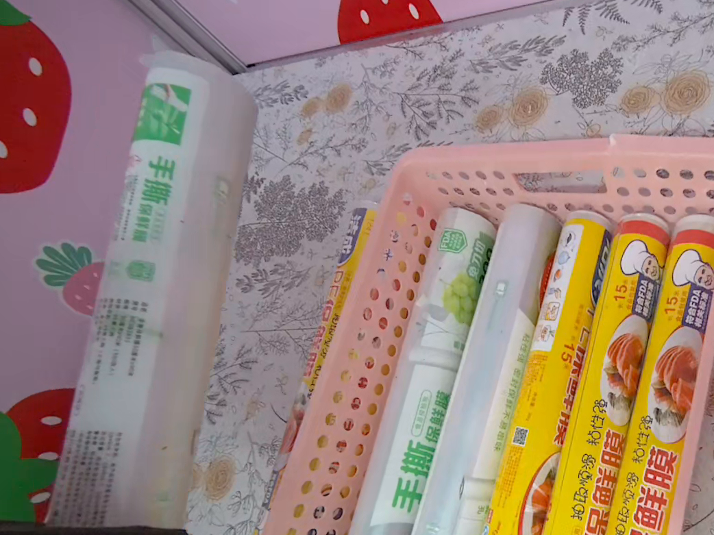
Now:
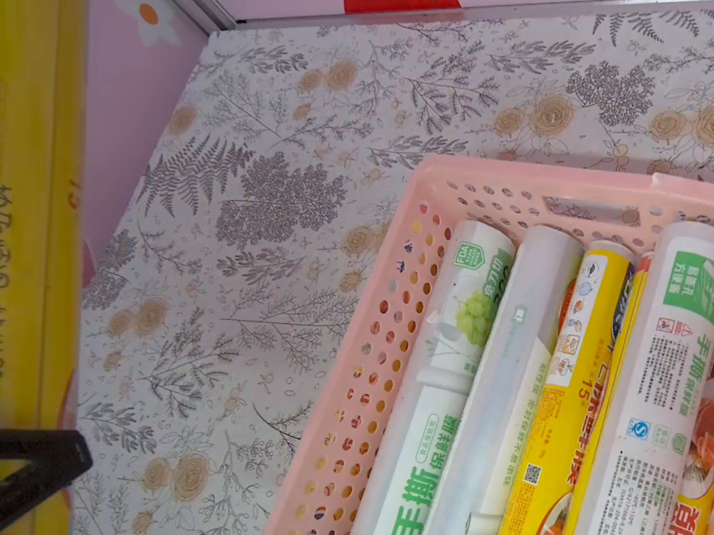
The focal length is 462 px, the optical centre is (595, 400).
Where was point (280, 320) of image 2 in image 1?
[292, 326]
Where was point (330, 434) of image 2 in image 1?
[330, 416]
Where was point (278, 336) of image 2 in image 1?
[291, 341]
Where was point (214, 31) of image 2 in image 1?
[226, 77]
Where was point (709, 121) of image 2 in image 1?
[676, 90]
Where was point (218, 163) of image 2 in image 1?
[234, 193]
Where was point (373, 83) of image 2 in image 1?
[366, 102]
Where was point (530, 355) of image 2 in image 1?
[513, 326]
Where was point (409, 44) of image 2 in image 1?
[396, 62]
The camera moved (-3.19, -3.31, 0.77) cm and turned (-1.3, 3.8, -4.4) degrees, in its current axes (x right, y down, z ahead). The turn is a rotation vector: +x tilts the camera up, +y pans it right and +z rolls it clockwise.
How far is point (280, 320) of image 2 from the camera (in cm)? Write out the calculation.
In image 1: (292, 326)
Lens distortion: small
With the camera's turn undone = (292, 326) rotated by (1.3, -3.8, 4.4) degrees = (252, 286)
Parallax in y = 286 - 320 = -34 px
Pixels from centre = 286 - 400 = -114 px
Depth = (focal length * move down - pixels from centre * move ahead) / parallax = (462 * (-3.31) - (-114) * 0.77) / (-34) = (-1529.22 - (-87.78)) / (-34) = -1441.44 / (-34) = 42.4 cm
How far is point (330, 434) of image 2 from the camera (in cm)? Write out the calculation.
In image 1: (330, 416)
Lens distortion: small
With the camera's turn undone = (330, 416) rotated by (1.3, -3.8, 4.4) degrees = (288, 384)
Parallax in y = 384 - 434 = -50 px
Pixels from centre = 384 - 400 = -16 px
Depth = (focal length * move down - pixels from centre * move ahead) / parallax = (462 * (-3.31) - (-16) * 0.77) / (-50) = (-1529.22 - (-12.32)) / (-50) = -1516.9 / (-50) = 30.3 cm
